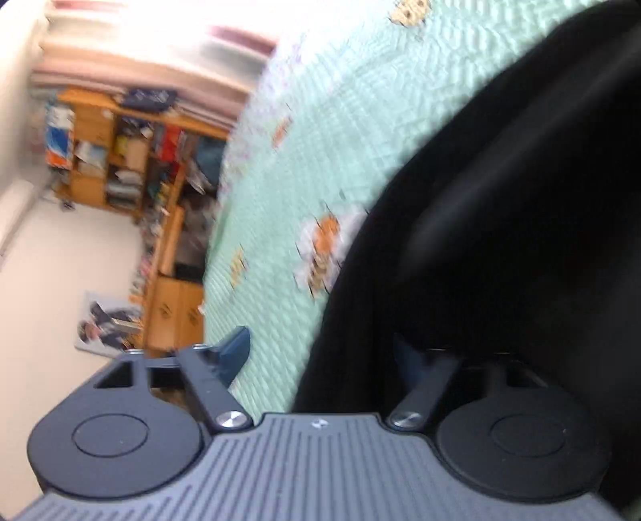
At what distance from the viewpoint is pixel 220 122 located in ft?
6.619

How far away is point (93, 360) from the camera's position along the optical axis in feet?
4.677

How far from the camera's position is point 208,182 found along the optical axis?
218.0 cm

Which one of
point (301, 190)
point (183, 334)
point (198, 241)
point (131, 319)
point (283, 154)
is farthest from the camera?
point (198, 241)

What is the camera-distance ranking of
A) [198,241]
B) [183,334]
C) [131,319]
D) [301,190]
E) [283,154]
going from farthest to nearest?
[198,241]
[131,319]
[183,334]
[283,154]
[301,190]

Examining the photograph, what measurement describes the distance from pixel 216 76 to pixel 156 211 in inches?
45.31

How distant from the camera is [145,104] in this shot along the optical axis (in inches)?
65.17

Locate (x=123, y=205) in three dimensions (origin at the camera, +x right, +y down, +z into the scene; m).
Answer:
(-1.768, -0.481, 2.195)

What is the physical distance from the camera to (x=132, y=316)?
5.763 feet

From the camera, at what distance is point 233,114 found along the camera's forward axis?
201.4cm

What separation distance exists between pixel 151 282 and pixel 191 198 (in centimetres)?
100.2

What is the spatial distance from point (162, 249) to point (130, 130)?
3.631 ft

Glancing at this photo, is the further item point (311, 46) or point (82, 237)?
point (82, 237)

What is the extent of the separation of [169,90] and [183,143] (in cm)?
46.3

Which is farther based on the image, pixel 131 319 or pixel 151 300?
pixel 131 319

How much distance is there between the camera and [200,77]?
176.6cm

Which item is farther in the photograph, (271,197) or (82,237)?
(82,237)

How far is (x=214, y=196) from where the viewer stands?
225.0 cm

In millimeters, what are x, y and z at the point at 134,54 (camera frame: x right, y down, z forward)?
(-1400, -1529, 1488)

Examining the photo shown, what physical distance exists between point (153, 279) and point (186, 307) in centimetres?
25.1

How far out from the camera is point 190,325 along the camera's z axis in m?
1.446

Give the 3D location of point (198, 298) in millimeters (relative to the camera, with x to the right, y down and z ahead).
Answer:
(-694, 217, 1568)

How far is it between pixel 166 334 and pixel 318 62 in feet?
4.607
